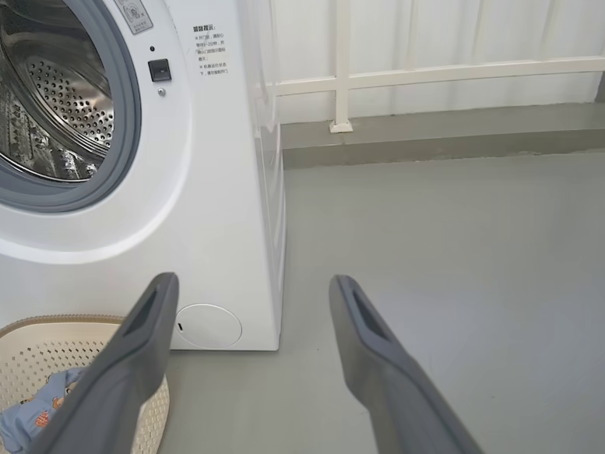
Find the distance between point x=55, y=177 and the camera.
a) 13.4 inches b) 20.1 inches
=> b)
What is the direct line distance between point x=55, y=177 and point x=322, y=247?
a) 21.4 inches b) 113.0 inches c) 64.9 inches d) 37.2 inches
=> a)
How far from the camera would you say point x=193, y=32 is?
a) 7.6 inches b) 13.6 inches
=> b)
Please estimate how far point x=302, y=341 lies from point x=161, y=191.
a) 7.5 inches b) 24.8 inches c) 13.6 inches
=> c)
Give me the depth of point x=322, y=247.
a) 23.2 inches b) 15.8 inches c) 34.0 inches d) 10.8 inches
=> c)
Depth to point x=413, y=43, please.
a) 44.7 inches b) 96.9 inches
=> a)
